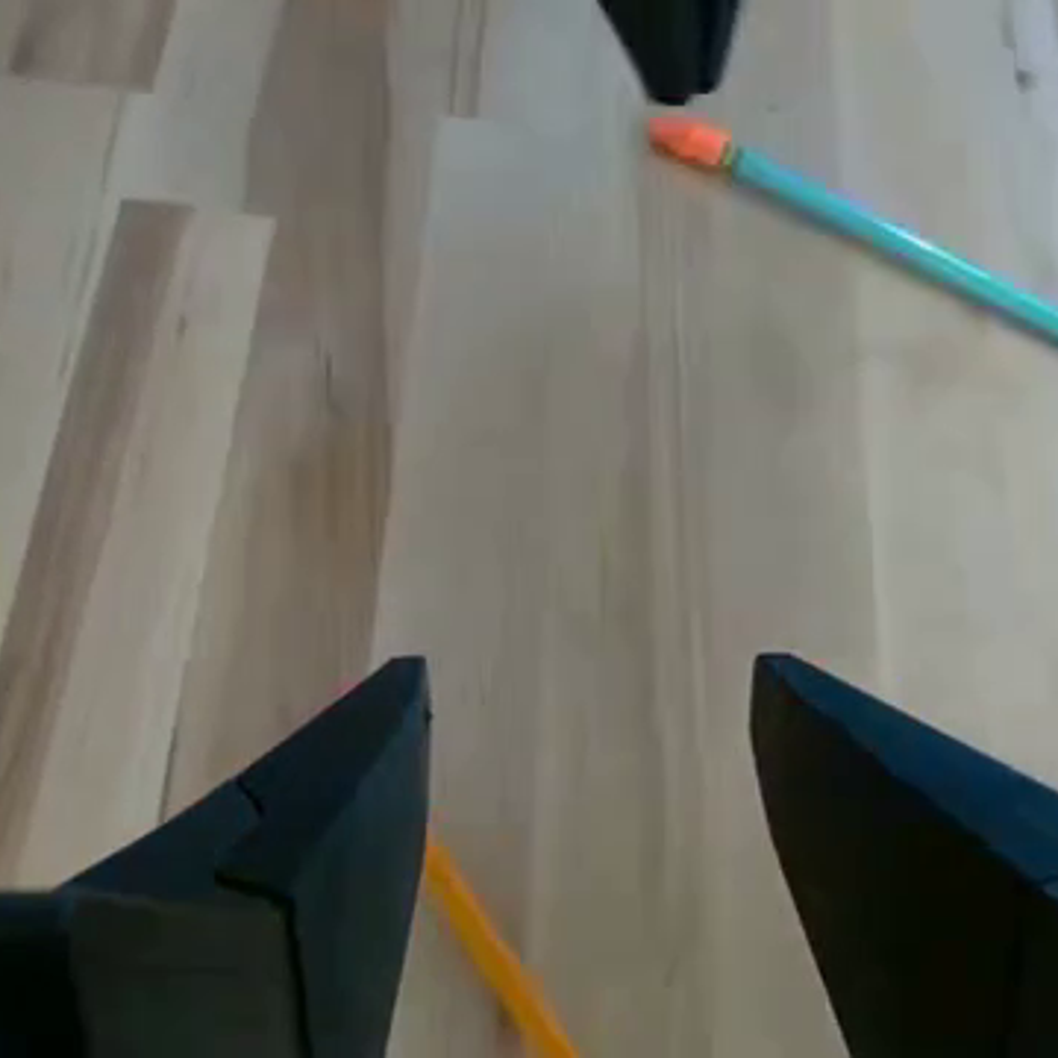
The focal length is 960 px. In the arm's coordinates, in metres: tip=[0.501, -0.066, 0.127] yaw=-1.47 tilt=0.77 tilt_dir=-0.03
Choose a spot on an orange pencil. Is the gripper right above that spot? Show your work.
Orange pencil: pixel (518, 994)
Going straight down, the gripper lands at: (493, 825)
Error right in the image ≈ 0.006 m
Error up in the image ≈ -0.037 m
Image right, in the arm's axes = (cos(yaw), sin(yaw)) = (cos(-1.47), sin(-1.47)) = (0.101, -0.995)
Image up, in the arm's axes = (-sin(yaw), cos(yaw)) = (0.995, 0.101)
Move = error right × image right + error up × image up = 0.006 × (0.101, -0.995) + (-0.037) × (0.995, 0.101) = (-0.036, -0.010) m
Target = tip + move = (0.501, -0.066) + (-0.036, -0.010) = (0.465, -0.076) m
Length of the move = √((-0.036)² + (-0.010)²) = 0.037 m
Lined up (within 0.02 m)? 0.037 ≥ 0.02, so no
